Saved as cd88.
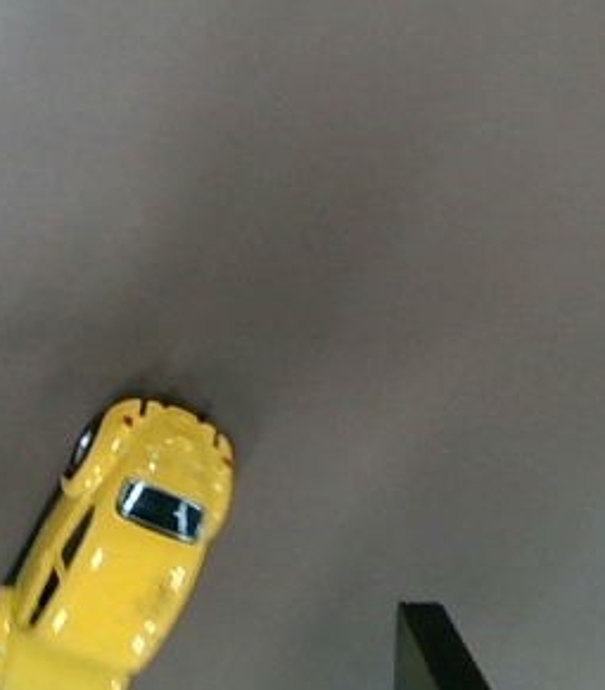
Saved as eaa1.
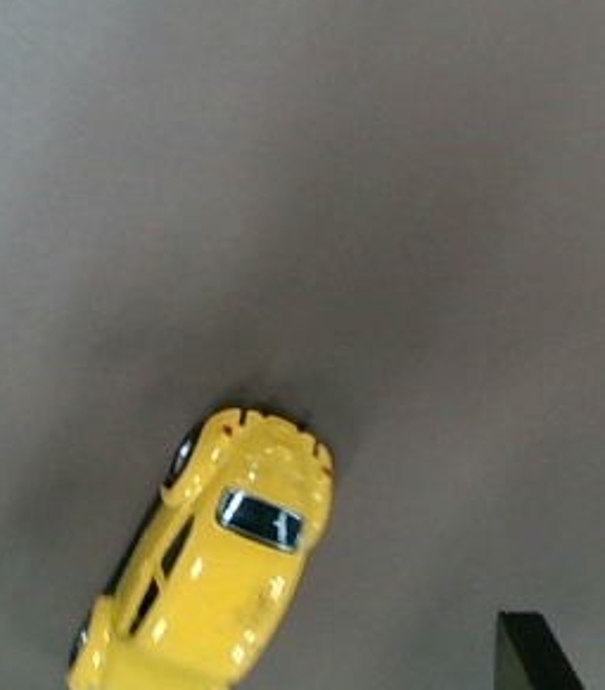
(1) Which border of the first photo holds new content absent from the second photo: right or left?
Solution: Right
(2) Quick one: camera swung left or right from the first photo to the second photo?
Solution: Left
